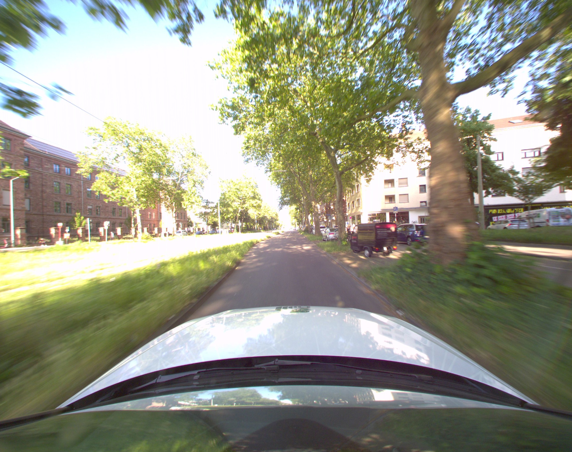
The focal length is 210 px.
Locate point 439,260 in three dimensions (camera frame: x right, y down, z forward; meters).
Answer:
(3.07, 0.72, 4.41)

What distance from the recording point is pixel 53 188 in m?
40.6

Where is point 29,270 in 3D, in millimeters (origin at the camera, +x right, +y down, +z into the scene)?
(-9746, 1692, 8012)

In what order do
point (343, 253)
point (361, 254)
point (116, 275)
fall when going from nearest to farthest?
point (116, 275), point (361, 254), point (343, 253)

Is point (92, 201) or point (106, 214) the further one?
point (106, 214)

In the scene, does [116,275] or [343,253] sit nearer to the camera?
[116,275]

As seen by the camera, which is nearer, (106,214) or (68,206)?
(68,206)

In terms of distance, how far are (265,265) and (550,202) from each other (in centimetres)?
4806

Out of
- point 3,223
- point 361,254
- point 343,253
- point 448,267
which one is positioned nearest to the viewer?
point 448,267

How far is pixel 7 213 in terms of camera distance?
29723mm

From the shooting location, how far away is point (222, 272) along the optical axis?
6570mm

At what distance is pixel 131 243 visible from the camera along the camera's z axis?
62.9 ft

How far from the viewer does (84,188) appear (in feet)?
153

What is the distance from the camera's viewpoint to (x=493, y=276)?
369 cm

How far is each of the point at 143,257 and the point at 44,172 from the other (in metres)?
48.1

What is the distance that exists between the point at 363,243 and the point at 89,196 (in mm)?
62243

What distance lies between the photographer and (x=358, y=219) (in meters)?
45.7

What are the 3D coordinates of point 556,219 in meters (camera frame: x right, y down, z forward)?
(24.75, -0.46, 19.89)

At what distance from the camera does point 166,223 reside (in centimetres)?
7181

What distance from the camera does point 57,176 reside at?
1626 inches

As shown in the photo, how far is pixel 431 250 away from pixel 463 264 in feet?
2.10

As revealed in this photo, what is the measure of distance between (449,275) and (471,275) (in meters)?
0.44

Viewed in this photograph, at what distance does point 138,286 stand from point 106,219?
6272 centimetres
